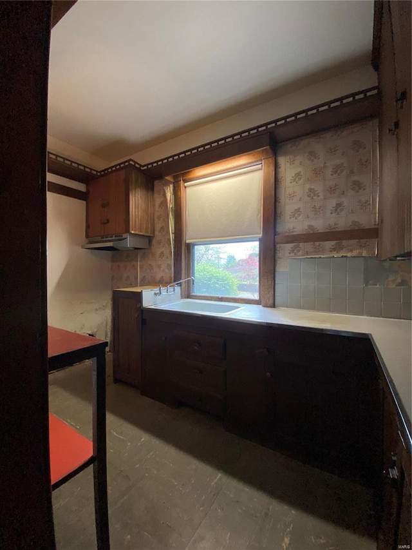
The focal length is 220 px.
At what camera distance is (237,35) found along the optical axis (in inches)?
56.6

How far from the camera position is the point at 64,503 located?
3.88 feet

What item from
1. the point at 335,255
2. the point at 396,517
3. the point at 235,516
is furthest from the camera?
the point at 335,255

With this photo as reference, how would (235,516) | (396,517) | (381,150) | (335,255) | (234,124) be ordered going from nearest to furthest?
(396,517)
(235,516)
(381,150)
(335,255)
(234,124)

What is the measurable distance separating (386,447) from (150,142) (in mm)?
3280

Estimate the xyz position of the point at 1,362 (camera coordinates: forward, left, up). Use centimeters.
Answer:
(38, 36, -15)

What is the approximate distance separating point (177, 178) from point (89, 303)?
2039mm

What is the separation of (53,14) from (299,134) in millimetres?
1755

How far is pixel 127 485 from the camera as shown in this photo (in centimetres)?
128

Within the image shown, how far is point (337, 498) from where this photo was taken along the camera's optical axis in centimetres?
120

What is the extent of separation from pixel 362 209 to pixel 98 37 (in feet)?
7.24

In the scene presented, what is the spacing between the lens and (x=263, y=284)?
81.1 inches

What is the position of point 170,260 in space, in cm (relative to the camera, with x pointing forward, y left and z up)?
(267, 43, 17)

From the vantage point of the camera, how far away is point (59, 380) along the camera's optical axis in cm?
249

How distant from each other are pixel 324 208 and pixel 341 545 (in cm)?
199

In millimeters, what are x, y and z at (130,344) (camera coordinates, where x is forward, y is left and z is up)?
(2314, 799, -735)

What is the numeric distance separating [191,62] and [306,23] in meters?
0.78

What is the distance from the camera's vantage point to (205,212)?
2.42 m

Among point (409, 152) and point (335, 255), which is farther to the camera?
point (335, 255)

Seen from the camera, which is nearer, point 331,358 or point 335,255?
point 331,358

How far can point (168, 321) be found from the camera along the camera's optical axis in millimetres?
1988

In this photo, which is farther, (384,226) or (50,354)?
(384,226)

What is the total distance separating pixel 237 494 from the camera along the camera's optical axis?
4.02ft
